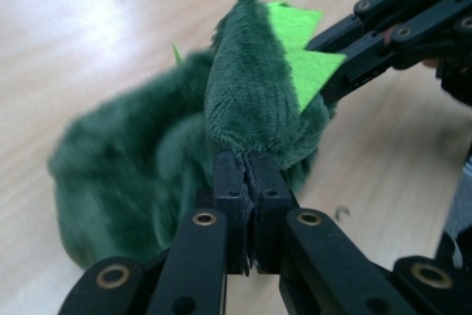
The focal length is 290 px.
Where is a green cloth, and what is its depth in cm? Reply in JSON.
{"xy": [130, 163], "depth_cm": 14.5}
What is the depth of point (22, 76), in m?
0.224
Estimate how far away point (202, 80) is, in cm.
16.8
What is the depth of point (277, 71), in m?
0.120
